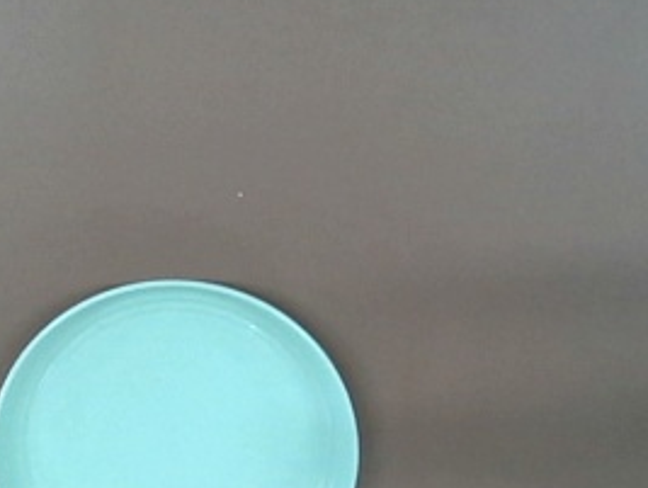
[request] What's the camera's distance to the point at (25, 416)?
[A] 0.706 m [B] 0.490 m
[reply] B
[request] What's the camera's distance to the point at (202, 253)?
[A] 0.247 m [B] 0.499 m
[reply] B
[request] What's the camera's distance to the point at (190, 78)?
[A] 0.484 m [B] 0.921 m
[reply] A
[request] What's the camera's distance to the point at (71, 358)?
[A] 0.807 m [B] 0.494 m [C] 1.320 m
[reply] B
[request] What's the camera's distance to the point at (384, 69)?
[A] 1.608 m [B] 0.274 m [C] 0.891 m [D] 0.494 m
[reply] D
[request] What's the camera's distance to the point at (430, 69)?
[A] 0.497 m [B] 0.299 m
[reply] A
